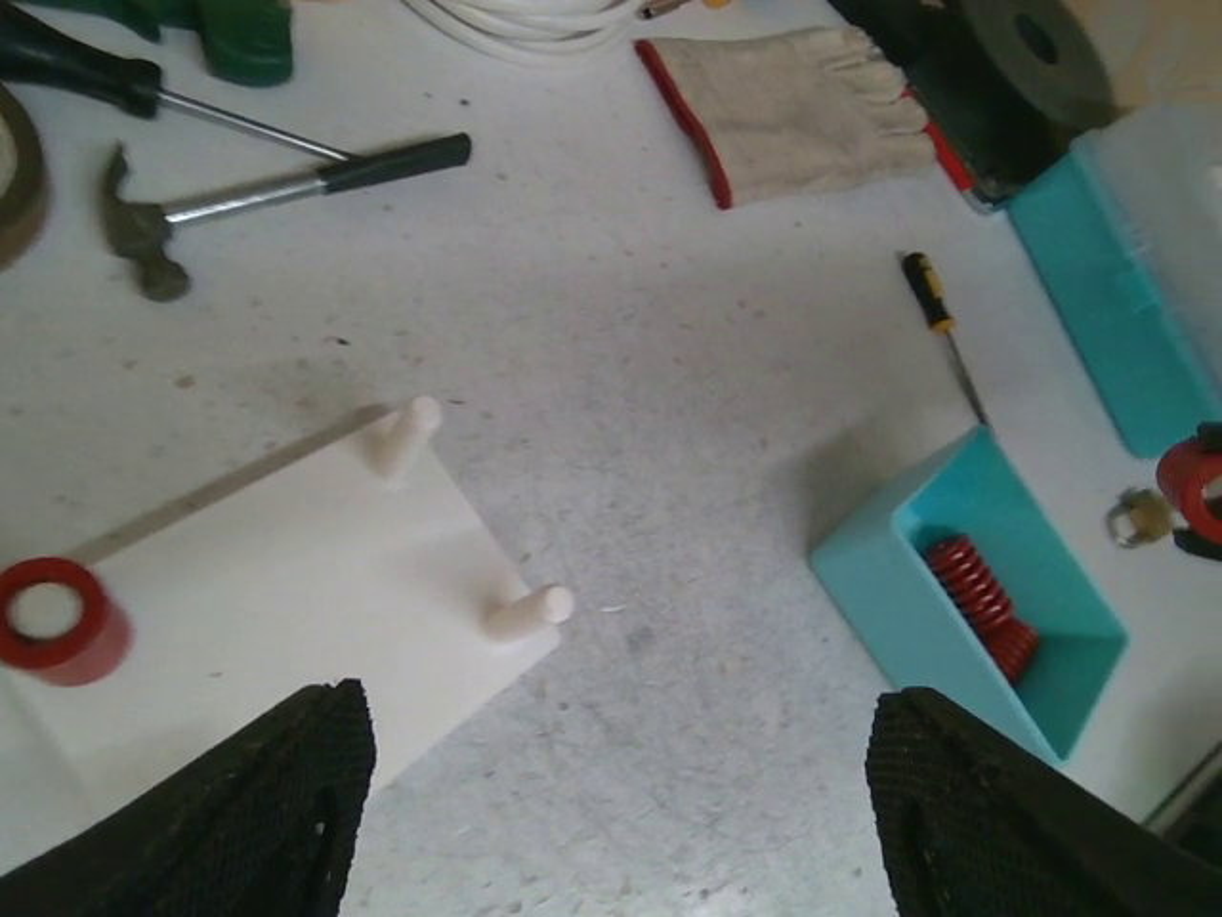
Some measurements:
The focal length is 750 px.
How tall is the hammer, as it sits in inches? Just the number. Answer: 0.7
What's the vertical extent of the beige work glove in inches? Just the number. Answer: 1.0
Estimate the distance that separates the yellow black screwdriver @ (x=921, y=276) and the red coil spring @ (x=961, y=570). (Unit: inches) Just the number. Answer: 8.8
